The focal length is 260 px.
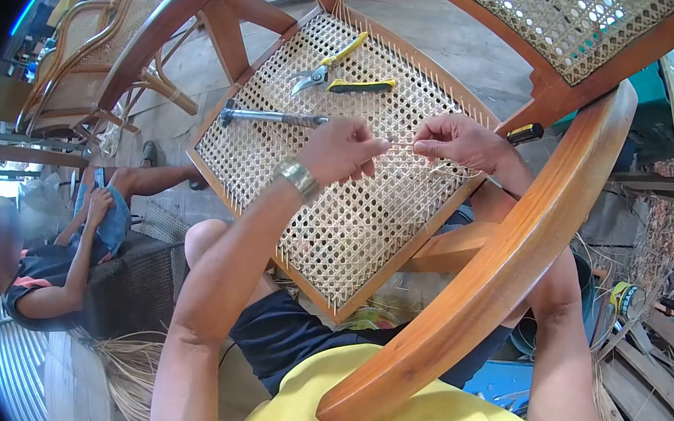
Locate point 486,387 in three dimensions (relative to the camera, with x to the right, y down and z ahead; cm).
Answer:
(39.8, 48.2, 49.3)

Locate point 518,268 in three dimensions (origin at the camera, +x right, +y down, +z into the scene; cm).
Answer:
(13.0, 4.1, 15.0)

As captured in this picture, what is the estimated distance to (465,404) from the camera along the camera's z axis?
195 millimetres

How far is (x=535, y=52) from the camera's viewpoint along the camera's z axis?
0.635 feet

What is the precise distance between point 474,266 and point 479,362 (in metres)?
0.304

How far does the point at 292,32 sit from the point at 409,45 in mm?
244

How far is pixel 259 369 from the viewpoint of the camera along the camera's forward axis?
42.7cm

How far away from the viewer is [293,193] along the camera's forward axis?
0.919 ft

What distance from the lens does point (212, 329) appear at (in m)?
0.245

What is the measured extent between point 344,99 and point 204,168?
1.043ft

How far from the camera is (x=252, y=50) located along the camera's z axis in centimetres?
94.1

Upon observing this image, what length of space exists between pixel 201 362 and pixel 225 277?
0.099m

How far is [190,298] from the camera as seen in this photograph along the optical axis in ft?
0.769

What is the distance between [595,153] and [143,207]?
1.558 metres

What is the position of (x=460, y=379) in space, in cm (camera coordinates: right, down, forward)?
(22.8, 31.9, 36.9)

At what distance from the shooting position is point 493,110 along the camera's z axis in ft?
2.606

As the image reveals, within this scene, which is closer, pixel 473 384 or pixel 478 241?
pixel 478 241

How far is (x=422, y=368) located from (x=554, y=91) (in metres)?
0.344

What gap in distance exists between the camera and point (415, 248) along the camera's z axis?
413 mm
